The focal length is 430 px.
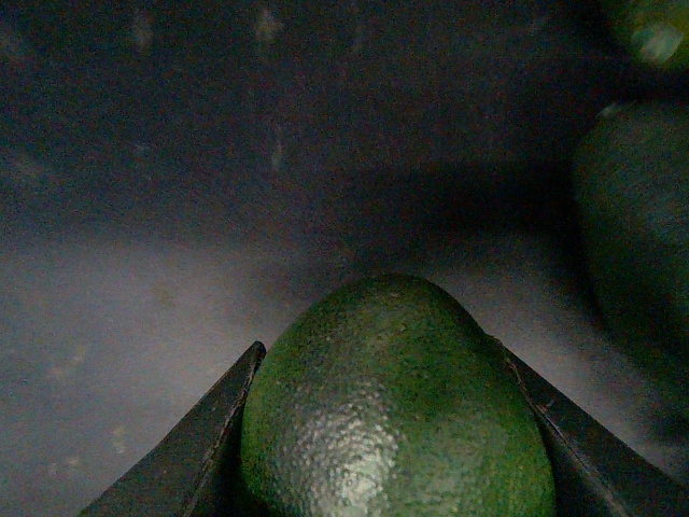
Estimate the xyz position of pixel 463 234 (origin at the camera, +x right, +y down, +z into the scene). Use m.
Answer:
(0.037, -0.009, 0.134)

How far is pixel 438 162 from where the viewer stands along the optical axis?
133mm

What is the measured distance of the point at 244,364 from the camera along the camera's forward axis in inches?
3.42

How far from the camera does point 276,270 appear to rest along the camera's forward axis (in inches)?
5.32

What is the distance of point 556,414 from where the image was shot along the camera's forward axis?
0.244 feet

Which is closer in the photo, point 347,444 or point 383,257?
point 347,444

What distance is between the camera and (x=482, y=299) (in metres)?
0.134

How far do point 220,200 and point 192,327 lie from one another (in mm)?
41

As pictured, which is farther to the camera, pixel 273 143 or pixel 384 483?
pixel 273 143

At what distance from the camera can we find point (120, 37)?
0.438 feet

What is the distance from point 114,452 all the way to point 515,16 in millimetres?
187

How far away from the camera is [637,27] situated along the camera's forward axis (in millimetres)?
104

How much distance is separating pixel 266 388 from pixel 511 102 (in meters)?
0.113

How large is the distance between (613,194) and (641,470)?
0.222 ft

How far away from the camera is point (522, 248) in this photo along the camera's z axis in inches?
5.26

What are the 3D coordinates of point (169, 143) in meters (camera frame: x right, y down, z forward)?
(-0.055, -0.038, 0.134)

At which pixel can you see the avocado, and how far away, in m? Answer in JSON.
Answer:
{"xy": [392, 430], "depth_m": 0.063}
